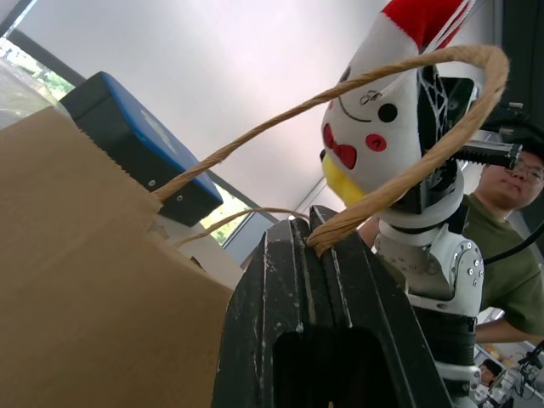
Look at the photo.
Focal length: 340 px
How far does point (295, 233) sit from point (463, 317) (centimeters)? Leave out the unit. 24.7
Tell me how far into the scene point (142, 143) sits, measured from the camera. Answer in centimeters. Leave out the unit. 51.3
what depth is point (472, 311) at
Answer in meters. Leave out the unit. 0.259
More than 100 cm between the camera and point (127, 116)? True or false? False.
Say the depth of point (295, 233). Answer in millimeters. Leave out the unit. 77
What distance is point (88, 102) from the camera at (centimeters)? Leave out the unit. 55.1
